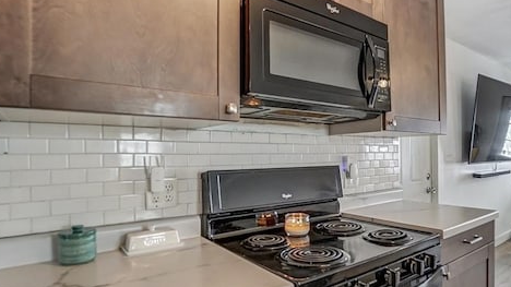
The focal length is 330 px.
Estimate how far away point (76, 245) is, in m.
1.068
